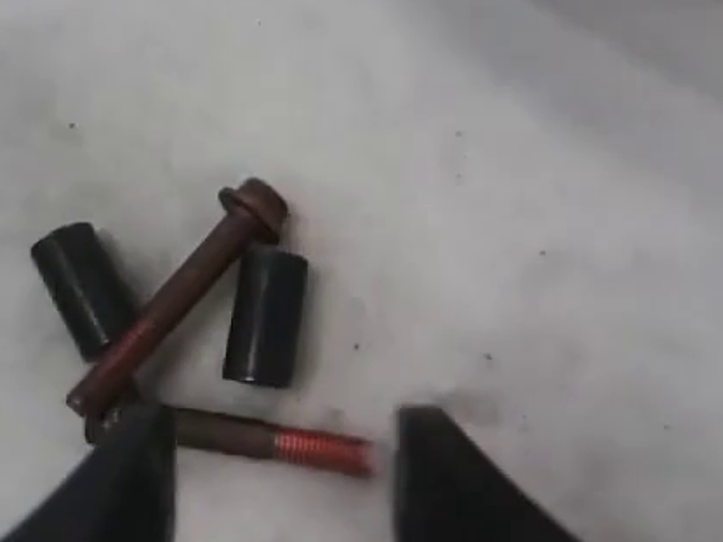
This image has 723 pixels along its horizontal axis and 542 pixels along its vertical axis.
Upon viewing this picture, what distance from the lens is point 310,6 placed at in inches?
9.78

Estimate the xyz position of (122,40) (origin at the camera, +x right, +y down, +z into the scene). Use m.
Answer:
(-0.071, -0.069, 0.248)

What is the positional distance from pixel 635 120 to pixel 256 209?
0.347 feet

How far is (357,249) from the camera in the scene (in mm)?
233

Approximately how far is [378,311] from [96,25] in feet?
0.40

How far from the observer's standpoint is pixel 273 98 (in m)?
0.24

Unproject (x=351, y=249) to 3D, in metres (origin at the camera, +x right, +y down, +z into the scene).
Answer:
(-0.003, -0.006, 0.233)

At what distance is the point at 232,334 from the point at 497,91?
0.329ft

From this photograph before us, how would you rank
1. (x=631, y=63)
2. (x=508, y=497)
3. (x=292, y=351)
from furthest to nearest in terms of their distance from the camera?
(x=631, y=63) > (x=292, y=351) > (x=508, y=497)

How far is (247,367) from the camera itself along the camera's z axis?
0.21 meters

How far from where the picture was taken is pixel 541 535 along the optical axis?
87 mm

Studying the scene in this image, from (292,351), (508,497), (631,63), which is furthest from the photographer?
(631,63)

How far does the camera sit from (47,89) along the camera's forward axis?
9.65 inches

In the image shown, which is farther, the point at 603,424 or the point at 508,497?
the point at 603,424

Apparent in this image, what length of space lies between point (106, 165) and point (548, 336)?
0.427 ft

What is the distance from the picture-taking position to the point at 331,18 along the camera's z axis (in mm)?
248

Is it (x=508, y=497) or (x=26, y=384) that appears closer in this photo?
(x=508, y=497)

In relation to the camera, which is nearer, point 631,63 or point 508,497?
point 508,497

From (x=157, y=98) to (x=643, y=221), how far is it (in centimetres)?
13.9

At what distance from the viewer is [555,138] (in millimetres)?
238

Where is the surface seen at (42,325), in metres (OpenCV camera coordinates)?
(-0.088, 0.015, 0.231)

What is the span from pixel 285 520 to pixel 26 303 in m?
0.09

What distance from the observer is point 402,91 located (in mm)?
242
